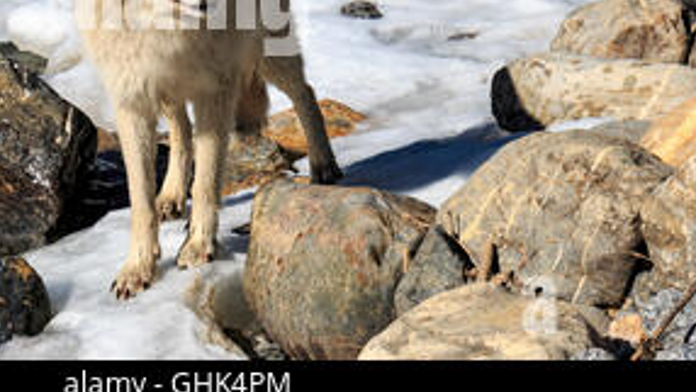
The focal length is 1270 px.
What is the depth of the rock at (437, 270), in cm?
498.0
